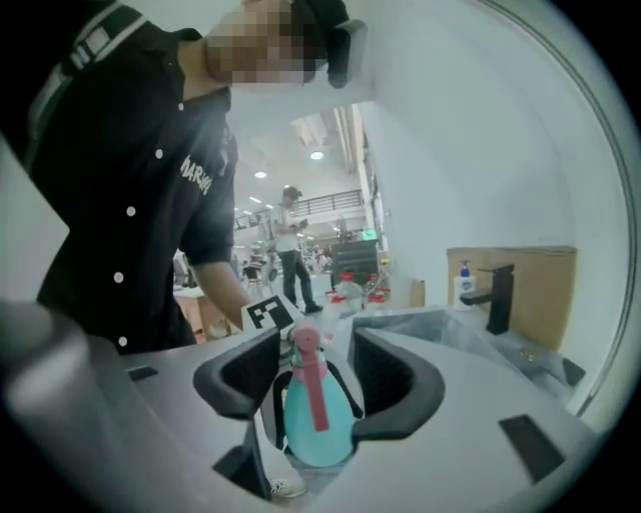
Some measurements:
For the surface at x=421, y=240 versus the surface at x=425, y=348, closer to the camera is the surface at x=425, y=348.
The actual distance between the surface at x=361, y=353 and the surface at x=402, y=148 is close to 1289mm.
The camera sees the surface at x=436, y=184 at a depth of 616mm.
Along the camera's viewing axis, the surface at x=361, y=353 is 88mm out.
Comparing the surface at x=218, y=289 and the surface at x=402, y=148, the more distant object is the surface at x=402, y=148.
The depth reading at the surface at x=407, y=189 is 1027mm.
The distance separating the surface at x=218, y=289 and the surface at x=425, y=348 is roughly 386mm.
